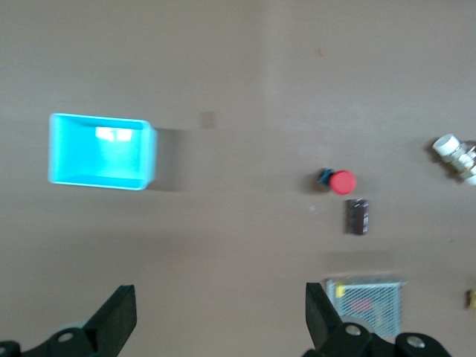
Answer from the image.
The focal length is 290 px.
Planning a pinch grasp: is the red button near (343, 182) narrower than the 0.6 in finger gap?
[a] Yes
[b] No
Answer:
b
